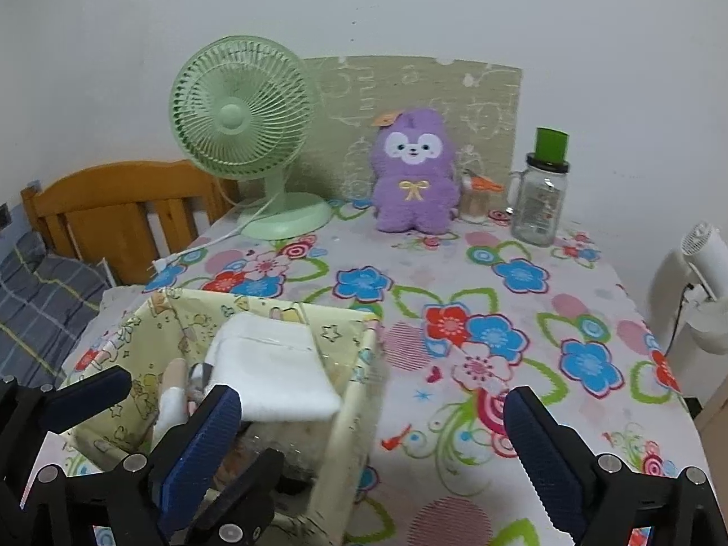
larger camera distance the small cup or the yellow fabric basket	small cup
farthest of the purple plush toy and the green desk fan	purple plush toy
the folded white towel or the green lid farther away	green lid
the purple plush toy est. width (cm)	13.3
